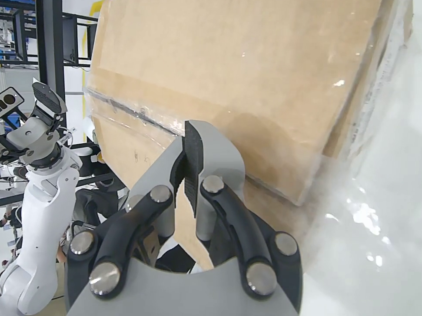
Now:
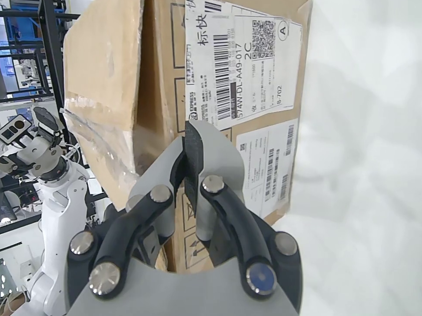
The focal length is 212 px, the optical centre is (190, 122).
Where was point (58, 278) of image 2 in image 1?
[37, 272]
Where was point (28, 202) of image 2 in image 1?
out of view
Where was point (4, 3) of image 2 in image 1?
out of view
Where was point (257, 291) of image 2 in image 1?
on the gripper
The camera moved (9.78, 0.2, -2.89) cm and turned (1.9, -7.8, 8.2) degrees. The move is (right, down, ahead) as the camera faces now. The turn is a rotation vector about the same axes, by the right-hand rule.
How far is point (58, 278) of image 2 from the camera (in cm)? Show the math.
In image 1: (37, 272)
Lens distortion: too large to triangulate
Depth ≈ 48.7 cm
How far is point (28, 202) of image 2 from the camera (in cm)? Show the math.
In image 1: out of view, so can't triangulate
Depth ≈ 136.1 cm
